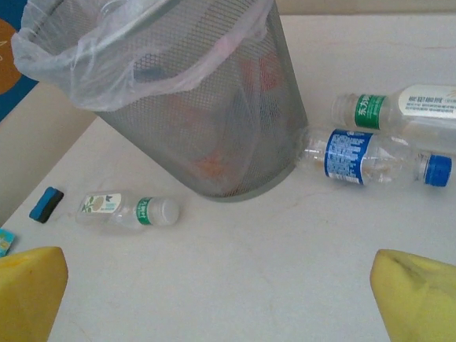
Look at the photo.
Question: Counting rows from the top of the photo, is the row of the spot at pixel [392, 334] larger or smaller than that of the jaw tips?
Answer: Larger

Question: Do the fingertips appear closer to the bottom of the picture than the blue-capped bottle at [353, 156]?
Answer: Yes

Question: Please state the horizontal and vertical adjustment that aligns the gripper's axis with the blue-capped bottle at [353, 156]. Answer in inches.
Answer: Right by 5.6 in; down by 3.0 in

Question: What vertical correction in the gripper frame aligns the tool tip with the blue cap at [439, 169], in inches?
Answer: Down by 2.8 in

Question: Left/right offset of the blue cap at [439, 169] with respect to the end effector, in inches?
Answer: Right by 8.3 in

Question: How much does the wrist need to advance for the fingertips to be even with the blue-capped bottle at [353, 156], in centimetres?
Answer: About 22.0 cm

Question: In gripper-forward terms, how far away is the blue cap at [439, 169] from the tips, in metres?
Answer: About 0.186 m

